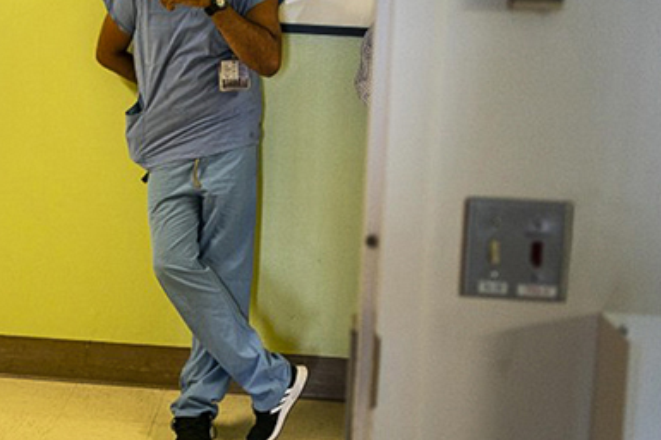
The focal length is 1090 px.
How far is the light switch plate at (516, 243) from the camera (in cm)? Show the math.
Endpoints: (459, 249), (571, 249)
True span ≈ 12.9 cm
Span in the image = 571 - 459 = 112 px
Distance = focal length · true span / span in the image = 1090 · 12.9 / 112 = 125.5 cm
